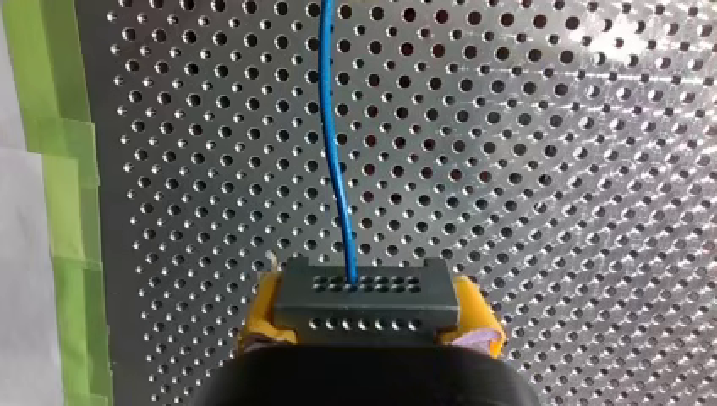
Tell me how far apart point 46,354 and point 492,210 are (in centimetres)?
38.2

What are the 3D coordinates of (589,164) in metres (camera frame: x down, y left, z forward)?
(-0.035, -0.154, 0.344)

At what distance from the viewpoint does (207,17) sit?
32.6cm

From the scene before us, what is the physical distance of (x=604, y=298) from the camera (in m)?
0.377

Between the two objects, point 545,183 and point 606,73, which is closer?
point 606,73

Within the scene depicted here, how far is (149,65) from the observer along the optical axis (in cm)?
33.8

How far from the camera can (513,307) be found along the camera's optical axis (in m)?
0.384

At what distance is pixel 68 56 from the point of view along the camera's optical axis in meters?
0.339

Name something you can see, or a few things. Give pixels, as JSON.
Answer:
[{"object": "blue cable", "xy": [332, 144]}, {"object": "dark perforated connector", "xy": [364, 286]}]

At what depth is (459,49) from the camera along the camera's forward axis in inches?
12.73

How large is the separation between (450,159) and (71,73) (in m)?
0.262

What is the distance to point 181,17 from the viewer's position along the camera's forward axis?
0.327 meters

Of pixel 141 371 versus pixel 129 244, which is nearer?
pixel 129 244

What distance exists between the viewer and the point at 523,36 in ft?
1.049

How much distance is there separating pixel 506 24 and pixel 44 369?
0.452 meters

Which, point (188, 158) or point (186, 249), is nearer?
point (188, 158)

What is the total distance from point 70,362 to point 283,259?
0.210 metres

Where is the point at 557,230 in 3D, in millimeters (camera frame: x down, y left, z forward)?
(10, -139, 361)
